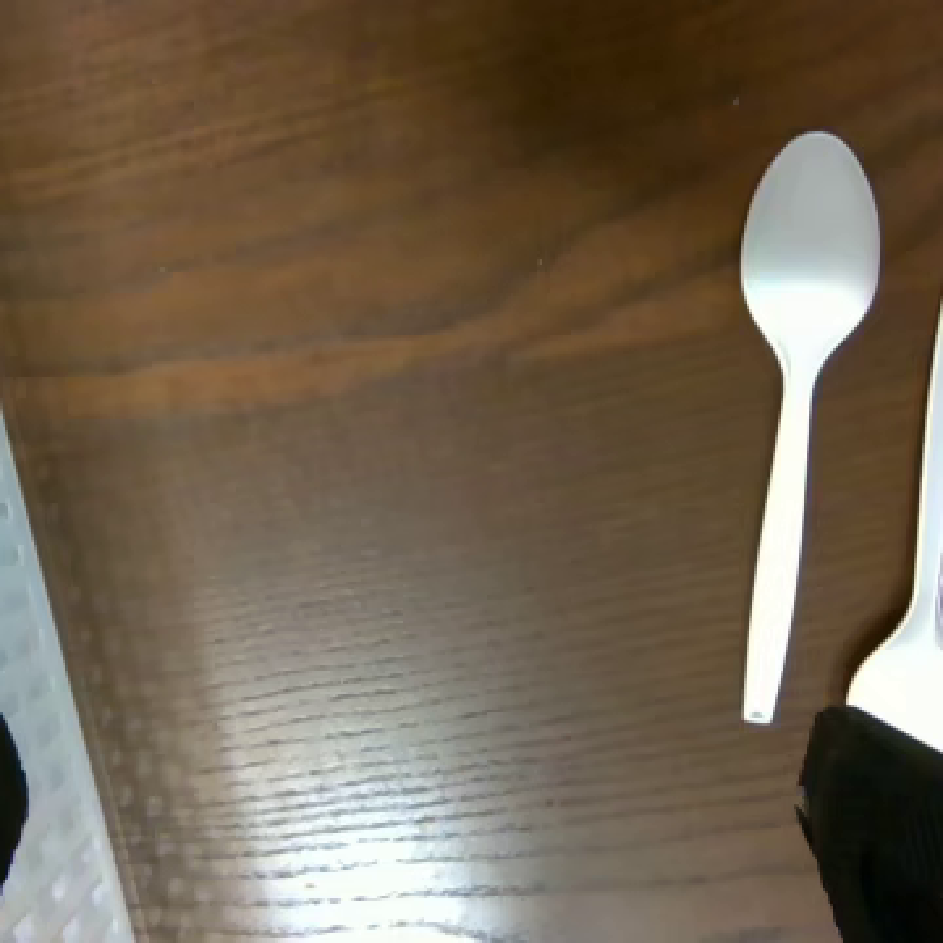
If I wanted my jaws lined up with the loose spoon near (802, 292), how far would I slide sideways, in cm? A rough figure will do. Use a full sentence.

To be in line with the loose spoon near (802, 292), the fingertips should slide 11 cm to the right.

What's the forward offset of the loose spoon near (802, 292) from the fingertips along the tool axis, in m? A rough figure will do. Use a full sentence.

Only counting the approach direction, the loose spoon near (802, 292) is forward of the fingertip plane by 0.16 m.

